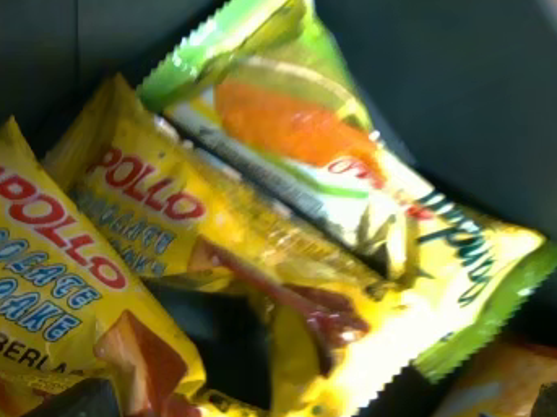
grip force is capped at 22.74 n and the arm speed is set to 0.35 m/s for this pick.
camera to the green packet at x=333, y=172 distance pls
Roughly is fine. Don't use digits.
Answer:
fourteen centimetres
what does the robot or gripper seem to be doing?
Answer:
probably picking up packaged snacks
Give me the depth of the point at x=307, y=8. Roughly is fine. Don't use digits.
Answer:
fifteen centimetres
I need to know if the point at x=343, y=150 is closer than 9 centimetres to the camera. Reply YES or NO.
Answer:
NO
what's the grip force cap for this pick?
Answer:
22.74 n
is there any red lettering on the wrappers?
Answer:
yes, some of the wrappers have red lettering on them.
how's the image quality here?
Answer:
a bit soft and blurry, with shiny glare
